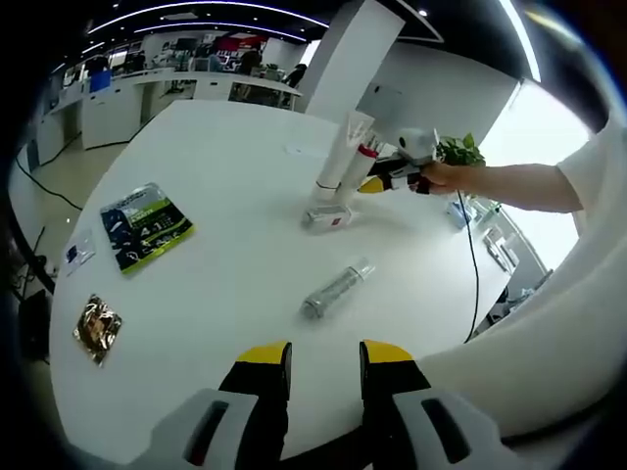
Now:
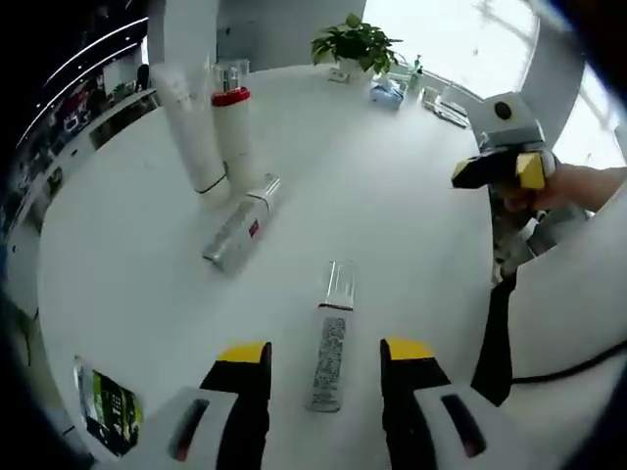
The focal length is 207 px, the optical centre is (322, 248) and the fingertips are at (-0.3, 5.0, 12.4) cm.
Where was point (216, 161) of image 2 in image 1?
[338, 177]
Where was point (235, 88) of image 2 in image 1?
[373, 149]
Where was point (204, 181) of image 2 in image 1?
[324, 181]
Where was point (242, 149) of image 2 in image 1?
[354, 182]
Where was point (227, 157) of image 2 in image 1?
[345, 181]
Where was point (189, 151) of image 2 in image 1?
[333, 161]
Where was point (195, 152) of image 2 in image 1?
[334, 165]
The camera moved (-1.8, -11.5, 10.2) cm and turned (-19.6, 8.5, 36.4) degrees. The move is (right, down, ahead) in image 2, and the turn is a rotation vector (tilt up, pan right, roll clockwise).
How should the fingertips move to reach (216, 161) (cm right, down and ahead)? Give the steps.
Same point in image 1: (338, 177)
Lens distortion: too large to triangulate
Depth by eye ≈ 18.8 cm
Right of the camera ≈ -11.5 cm
Down from the camera ≈ -9.5 cm
Offset = (right, down, depth) − fingertips = (-11.5, -9.5, 18.8) − (-0.3, 5.0, 12.4) = (-11.2, -14.5, 6.4) cm
If I closed now, would that point be between the fingertips? no
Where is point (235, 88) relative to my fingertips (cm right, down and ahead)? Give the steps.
Same point in image 1: (373, 149)
Lens distortion: too large to triangulate
Depth by eye ≈ 14.6 cm
Right of the camera ≈ -8.7 cm
Down from the camera ≈ -15.9 cm
Offset = (right, down, depth) − fingertips = (-8.7, -15.9, 14.6) − (-0.3, 5.0, 12.4) = (-8.4, -20.9, 2.2) cm
If I closed now, would that point be between the fingertips? no
